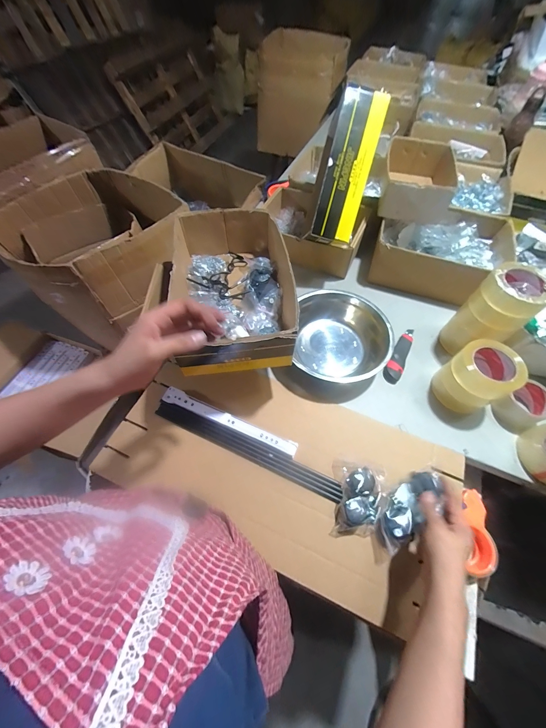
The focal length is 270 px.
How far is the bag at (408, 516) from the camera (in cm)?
45.6
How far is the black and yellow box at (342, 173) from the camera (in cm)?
63.5
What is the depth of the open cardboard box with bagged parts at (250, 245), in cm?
55.2
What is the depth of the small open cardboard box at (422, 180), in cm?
75.3
